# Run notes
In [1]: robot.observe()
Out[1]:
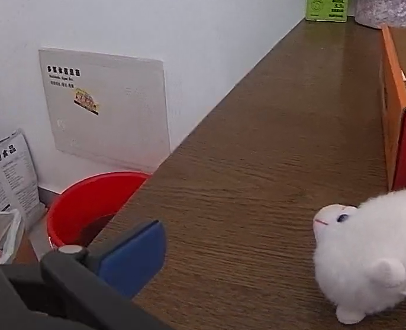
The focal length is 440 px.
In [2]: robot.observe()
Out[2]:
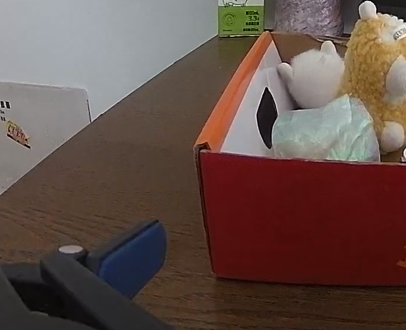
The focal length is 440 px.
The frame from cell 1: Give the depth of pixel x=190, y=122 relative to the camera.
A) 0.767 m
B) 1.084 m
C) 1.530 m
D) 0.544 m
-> B
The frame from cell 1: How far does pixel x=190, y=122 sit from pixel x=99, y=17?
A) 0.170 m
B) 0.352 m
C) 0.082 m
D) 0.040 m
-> B
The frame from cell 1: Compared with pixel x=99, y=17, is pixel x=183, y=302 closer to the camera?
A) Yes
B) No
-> A
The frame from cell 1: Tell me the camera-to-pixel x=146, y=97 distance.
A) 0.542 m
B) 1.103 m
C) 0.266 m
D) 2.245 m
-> B
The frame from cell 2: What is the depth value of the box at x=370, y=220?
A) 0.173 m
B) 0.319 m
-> A
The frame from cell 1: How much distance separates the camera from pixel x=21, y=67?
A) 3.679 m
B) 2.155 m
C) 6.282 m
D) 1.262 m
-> D
